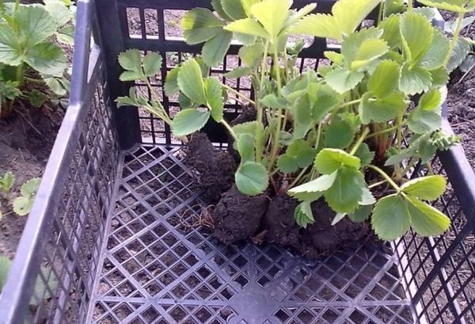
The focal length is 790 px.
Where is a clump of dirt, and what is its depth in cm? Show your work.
Pixel: (314, 232)
Edges: (264, 219), (369, 237)
Size in the image = √((369 − 264)² + (237 − 219)²) = 107 px
Physical size ≈ 12.9 cm
Distance = focal length × physical size ÷ size in the image = 790 × 12.9 ÷ 107 = 95.2 cm
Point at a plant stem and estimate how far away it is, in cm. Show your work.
Pixel: (454, 38)
Edges: (446, 66), (462, 13)
Size in the image = √((462 − 446)² + (66 − 13)²) = 55 px
Physical size ≈ 6.0 cm
Distance = focal length × physical size ÷ size in the image = 790 × 6.0 ÷ 55 = 86.2 cm
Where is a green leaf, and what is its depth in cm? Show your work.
Pixel: (416, 36)
Edges: (414, 12), (417, 62)
Size in the image = √((417 − 414)² + (62 − 12)²) = 50 px
Physical size ≈ 5.1 cm
Distance = focal length × physical size ÷ size in the image = 790 × 5.1 ÷ 50 = 80.6 cm
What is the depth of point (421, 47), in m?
0.792
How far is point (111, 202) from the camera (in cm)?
102.7
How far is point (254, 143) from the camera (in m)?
0.898
